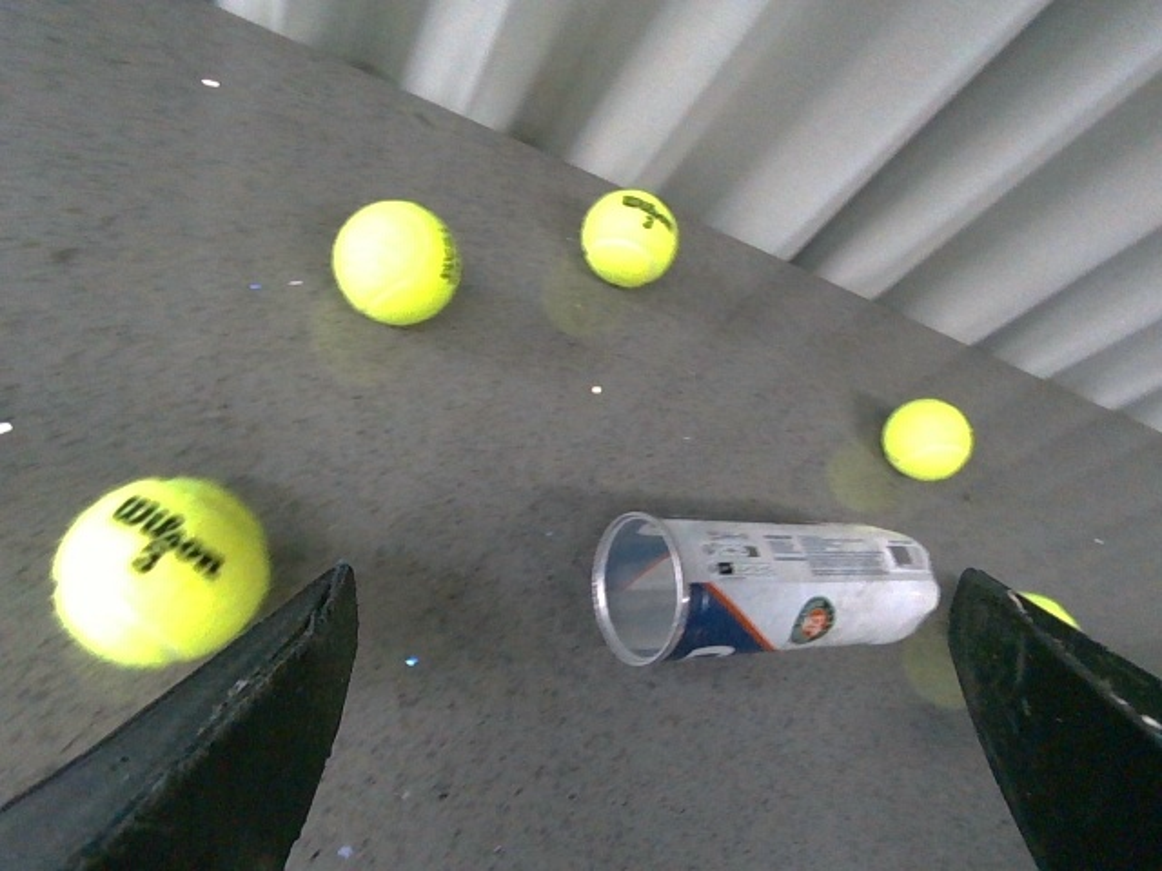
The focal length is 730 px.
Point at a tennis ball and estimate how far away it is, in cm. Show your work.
Pixel: (164, 563)
Opposite edges: (155, 479), (167, 663)
Size in pixels = sqrt((167 - 155)^2 + (663 - 479)^2) = 184 px
Actual size: about 6.4 cm
Distance = focal length * actual size / size in pixels = 730 * 6.4 / 184 = 25.4 cm
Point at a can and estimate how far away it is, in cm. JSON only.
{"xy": [683, 588], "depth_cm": 33.3}
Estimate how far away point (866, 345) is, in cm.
70.2
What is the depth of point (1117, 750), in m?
0.072
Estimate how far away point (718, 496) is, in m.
0.479
